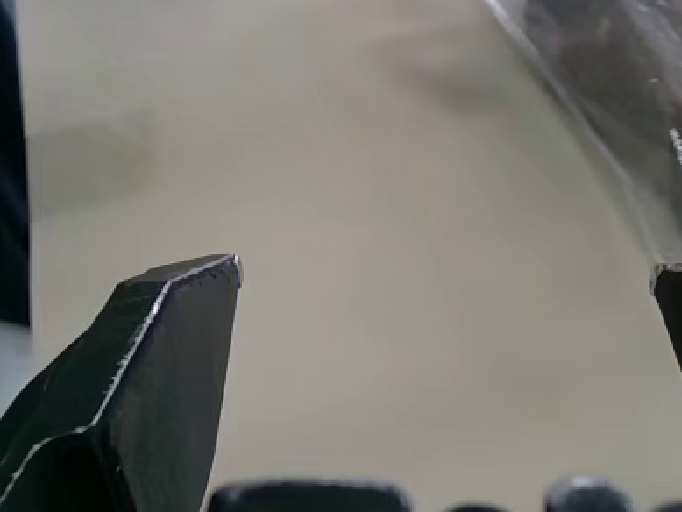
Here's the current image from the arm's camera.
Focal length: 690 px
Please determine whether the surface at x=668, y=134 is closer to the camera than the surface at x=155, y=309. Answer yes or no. no
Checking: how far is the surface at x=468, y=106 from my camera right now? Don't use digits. twenty-eight centimetres
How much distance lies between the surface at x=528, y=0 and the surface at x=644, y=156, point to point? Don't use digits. eleven centimetres
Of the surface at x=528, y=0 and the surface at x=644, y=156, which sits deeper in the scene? the surface at x=528, y=0
